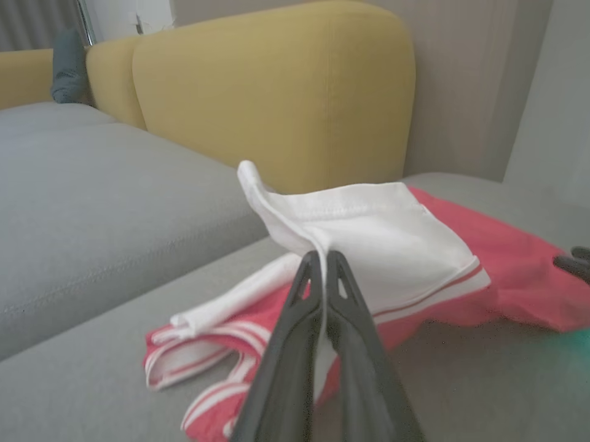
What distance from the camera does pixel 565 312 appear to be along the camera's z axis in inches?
9.09

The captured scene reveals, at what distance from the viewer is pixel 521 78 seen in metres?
0.637

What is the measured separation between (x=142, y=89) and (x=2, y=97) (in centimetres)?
143.0

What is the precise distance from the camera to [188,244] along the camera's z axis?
49.6 cm

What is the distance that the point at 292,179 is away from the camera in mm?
661

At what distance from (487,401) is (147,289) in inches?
17.30

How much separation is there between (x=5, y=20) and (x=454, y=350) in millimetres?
3713

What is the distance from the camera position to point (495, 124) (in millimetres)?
623

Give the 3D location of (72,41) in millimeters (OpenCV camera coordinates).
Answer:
(-1251, -1015, 1783)

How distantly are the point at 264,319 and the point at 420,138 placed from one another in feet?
2.181

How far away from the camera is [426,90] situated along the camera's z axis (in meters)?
0.676

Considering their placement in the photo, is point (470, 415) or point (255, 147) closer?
point (470, 415)

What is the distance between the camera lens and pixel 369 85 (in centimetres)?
56.7

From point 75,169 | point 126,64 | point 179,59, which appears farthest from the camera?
point 126,64

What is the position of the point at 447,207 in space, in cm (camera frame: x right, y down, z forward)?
(20.8, -1.9, 39.4)

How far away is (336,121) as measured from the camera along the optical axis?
1.828 ft

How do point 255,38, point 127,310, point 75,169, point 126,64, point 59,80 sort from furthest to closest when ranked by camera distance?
point 59,80, point 126,64, point 75,169, point 255,38, point 127,310

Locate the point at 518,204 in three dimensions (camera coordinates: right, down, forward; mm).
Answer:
(363, -28, 456)

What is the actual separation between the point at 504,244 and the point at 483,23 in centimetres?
48.9

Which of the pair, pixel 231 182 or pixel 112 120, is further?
pixel 112 120

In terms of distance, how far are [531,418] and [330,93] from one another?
518 mm

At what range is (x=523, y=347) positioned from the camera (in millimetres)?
218

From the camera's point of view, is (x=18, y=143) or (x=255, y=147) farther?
(x=18, y=143)
